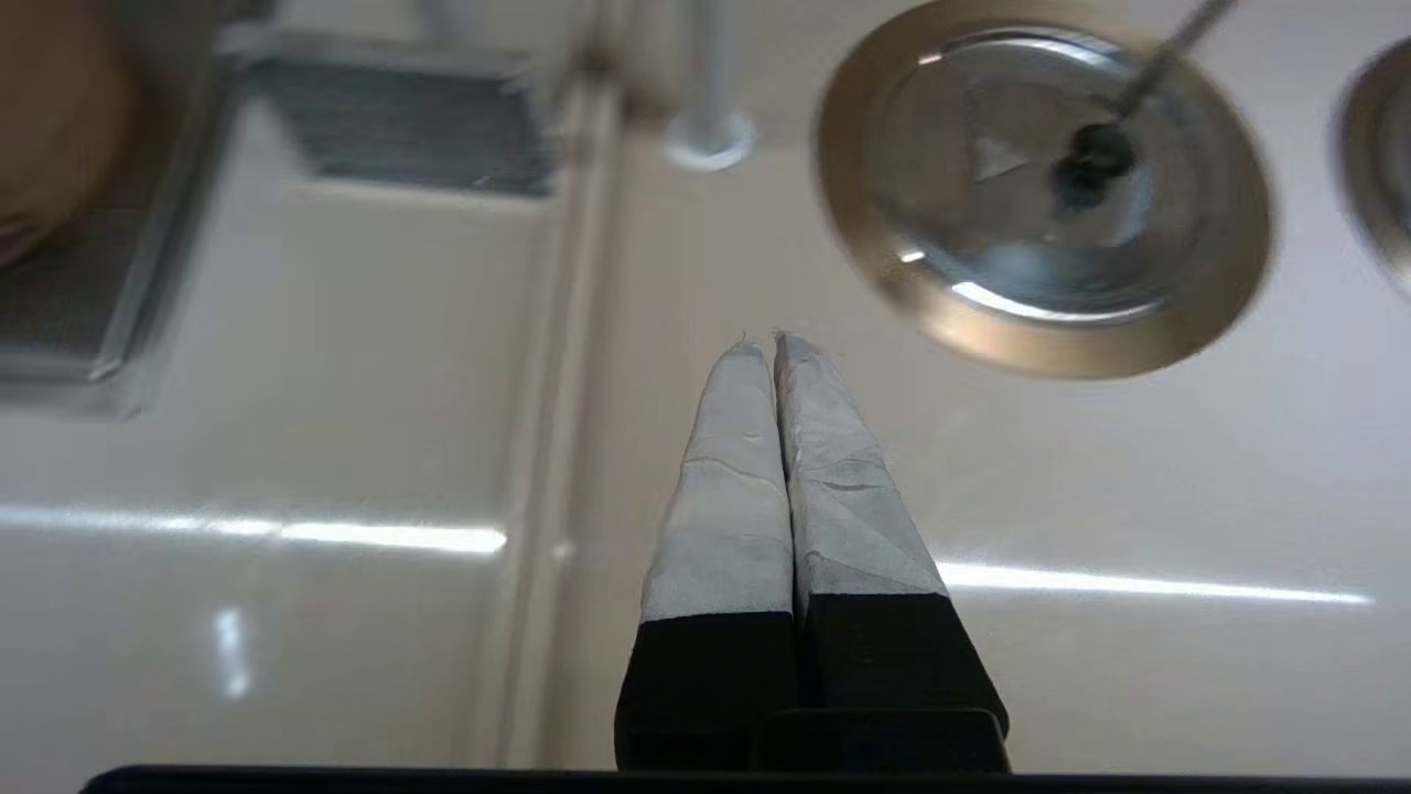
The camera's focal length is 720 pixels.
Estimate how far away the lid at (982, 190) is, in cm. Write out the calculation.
Actual size ≈ 31.7 cm
Endpoints: (819, 190), (1270, 190)
Size in the image = 1270 - 819 = 451 px
Depth = focal length × actual size / size in the image = 720 × 31.7 / 451 = 50.6 cm
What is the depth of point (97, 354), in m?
0.399
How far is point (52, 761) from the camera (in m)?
0.330
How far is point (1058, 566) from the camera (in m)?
0.392
